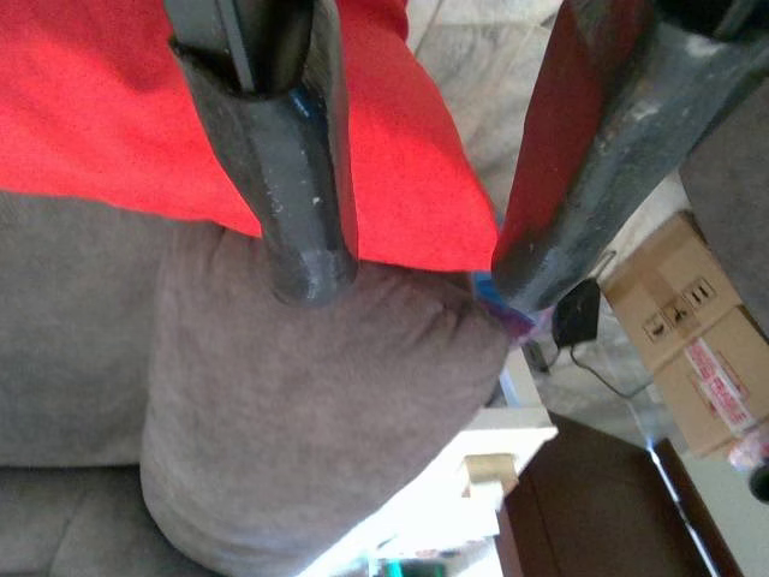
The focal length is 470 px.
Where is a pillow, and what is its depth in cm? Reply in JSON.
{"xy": [292, 417], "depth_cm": 33.7}
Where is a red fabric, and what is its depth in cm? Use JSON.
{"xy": [100, 125], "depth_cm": 21.8}
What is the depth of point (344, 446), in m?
0.355
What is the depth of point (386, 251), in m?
0.298
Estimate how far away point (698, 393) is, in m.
0.868
